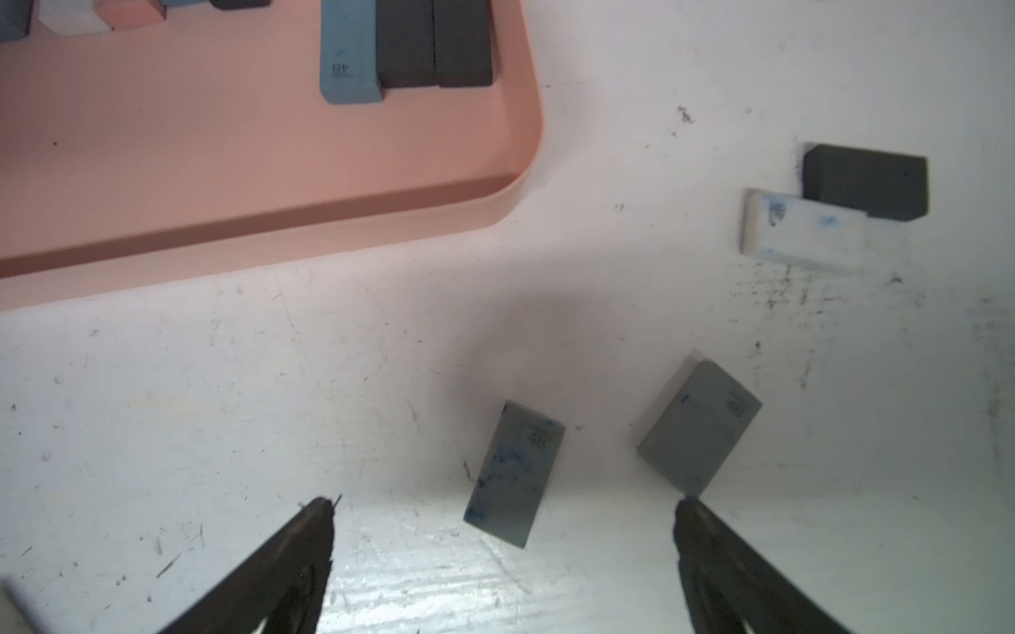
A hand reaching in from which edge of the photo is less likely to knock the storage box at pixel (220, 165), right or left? right
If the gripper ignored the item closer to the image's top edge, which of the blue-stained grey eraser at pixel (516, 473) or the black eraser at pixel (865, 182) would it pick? the blue-stained grey eraser
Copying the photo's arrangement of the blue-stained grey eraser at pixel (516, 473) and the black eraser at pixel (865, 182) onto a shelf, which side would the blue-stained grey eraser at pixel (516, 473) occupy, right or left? left
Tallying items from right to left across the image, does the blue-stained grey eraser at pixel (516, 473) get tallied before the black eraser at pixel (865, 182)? no
